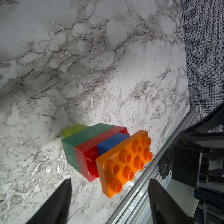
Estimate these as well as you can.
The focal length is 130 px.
Query: Are the gripper fingertips closer than 4 centimeters to the orange brick at pixel [125, 164]?
(1) Yes (2) No
Result: 1
